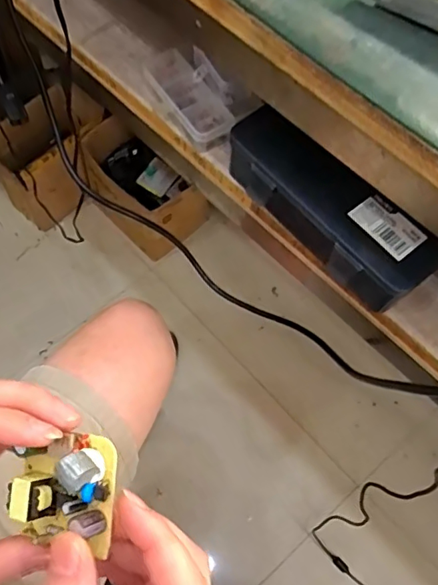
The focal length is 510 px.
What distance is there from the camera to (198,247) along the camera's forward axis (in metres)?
1.146

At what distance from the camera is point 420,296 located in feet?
1.330

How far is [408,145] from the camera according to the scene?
0.939ft

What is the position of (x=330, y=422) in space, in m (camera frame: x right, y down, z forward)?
(0.206, 0.245, 0.941)

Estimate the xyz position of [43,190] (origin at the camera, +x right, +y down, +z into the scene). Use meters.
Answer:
(-0.354, -0.203, 1.022)

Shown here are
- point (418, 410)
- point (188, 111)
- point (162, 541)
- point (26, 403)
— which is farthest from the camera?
point (418, 410)

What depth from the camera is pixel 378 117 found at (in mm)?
290

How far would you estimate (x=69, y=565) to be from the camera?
180 mm

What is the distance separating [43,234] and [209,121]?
773 mm

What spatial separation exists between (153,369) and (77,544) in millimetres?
292

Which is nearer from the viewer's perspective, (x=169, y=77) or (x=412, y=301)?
(x=412, y=301)

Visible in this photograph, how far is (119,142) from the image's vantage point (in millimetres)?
1083

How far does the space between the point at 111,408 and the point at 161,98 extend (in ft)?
0.905

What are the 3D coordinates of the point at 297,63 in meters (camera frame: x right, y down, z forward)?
(0.043, -0.127, 0.308)

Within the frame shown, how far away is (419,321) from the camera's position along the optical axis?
397 mm

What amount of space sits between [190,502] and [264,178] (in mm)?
693

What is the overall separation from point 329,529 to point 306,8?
84.6cm

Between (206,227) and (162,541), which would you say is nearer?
(162,541)

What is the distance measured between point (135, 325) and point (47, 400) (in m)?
0.274

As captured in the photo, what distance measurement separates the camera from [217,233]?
1144mm

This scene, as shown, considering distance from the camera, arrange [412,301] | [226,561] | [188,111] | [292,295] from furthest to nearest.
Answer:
[292,295] > [226,561] > [188,111] > [412,301]

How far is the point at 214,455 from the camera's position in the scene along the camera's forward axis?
928 mm
